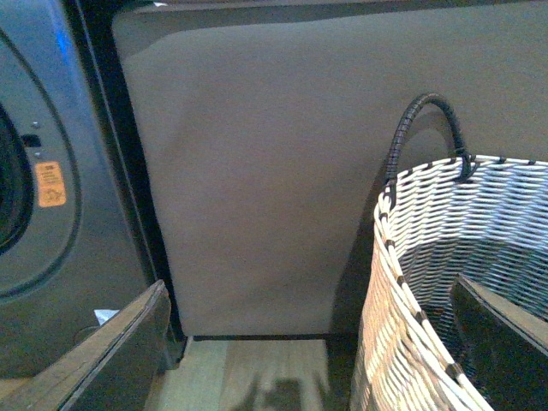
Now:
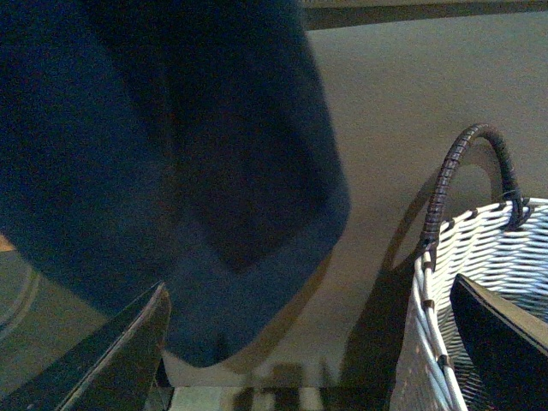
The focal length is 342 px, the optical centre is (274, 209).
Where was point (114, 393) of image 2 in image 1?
on the gripper
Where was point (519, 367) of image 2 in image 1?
on the gripper
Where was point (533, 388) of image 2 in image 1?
on the gripper
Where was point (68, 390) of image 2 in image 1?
on the gripper
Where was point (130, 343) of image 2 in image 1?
on the gripper
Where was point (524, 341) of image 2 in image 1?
on the gripper
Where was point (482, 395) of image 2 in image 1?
on the gripper
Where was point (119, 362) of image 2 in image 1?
on the gripper
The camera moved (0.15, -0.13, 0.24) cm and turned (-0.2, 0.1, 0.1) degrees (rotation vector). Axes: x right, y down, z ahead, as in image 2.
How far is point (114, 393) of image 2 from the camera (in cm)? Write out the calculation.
In image 1: it moves with the camera, so can't triangulate
Estimated depth ≈ 7.0 cm
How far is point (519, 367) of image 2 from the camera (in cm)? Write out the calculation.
In image 1: it moves with the camera, so can't triangulate
Estimated depth ≈ 7.3 cm
